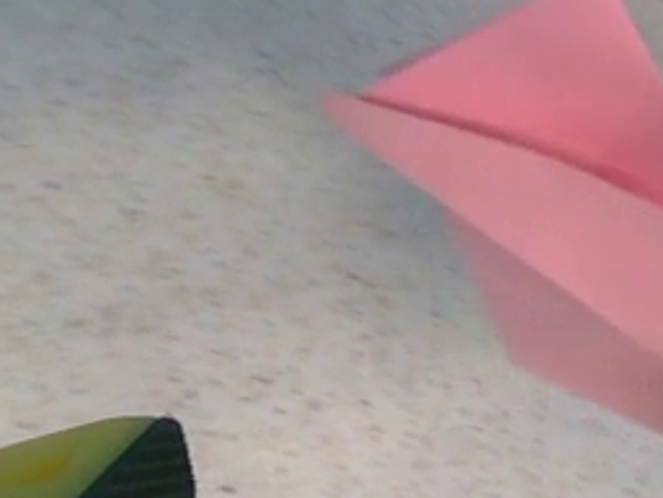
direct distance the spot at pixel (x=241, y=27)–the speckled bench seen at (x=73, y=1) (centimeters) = 7.0
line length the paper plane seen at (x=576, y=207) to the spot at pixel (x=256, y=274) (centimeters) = 19.0
